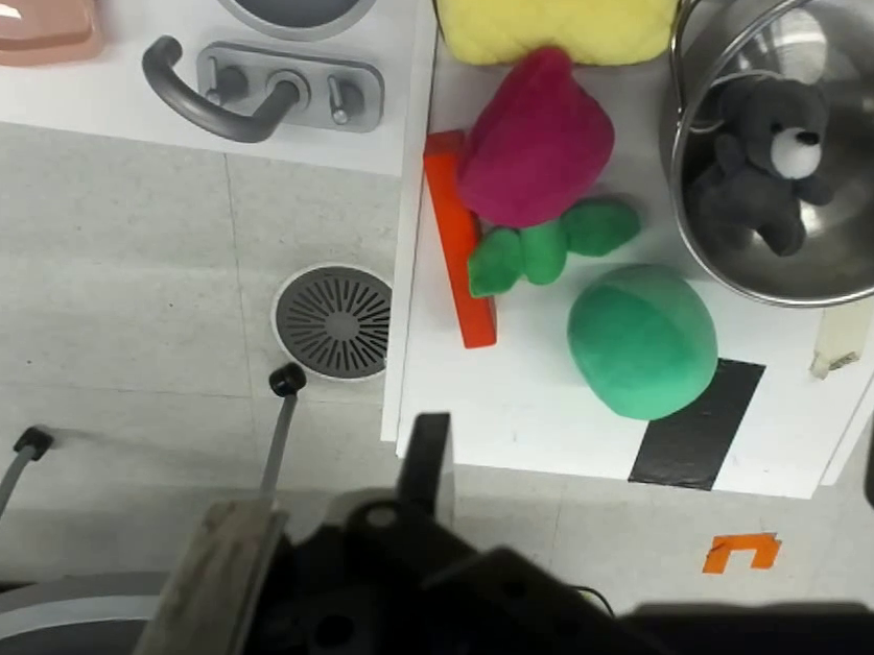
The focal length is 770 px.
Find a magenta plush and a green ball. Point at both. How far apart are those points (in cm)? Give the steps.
Magenta plush: pixel (539, 145), depth ≈ 26.8 cm
Green ball: pixel (640, 322), depth ≈ 31.8 cm
Offset across the image ≈ 7.4 cm
Depth offset = 31.8 - 26.8 = 5.0 cm
Total distance = √(offset across the image² + depth offset²) = √(7.4² + 5.0²) = 8.9 cm
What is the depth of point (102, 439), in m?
1.461
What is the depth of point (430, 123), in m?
0.316
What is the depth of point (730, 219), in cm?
31.4
